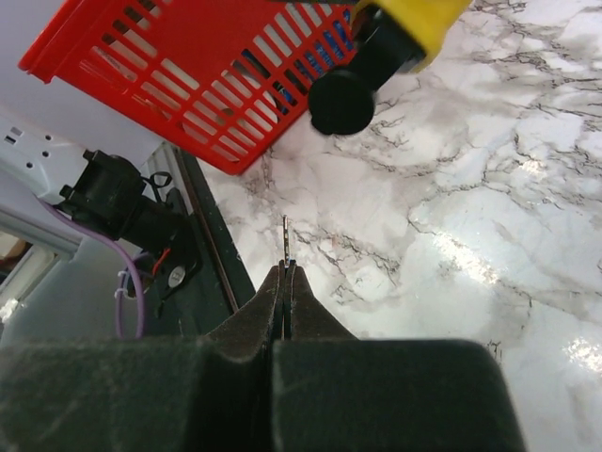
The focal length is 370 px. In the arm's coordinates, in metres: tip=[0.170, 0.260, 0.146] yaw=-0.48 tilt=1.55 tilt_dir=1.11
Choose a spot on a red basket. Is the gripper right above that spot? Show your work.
Red basket: at (216, 75)
Spot straight below the gripper: (415, 364)
Gap right in the picture: about -0.106 m
Gap up in the picture: about 0.280 m
Picture right, in the arm's axes = (cos(yaw), sin(yaw)) = (cos(-0.48), sin(-0.48)) = (0.887, -0.462)
Picture up, in the arm's axes = (-sin(yaw), cos(yaw)) = (0.462, 0.887)
Move = gap right * picture right + gap up * picture up = -0.106 * (0.887, -0.462) + 0.280 * (0.462, 0.887) = (0.035, 0.297) m
Goal = tip + move = (0.170, 0.260) + (0.035, 0.297) = (0.205, 0.557) m
Length of the move = sqrt(0.035^2 + 0.297^2) = 0.299 m
Lined up (within 0.02 m)? 0.299 >= 0.02, so no
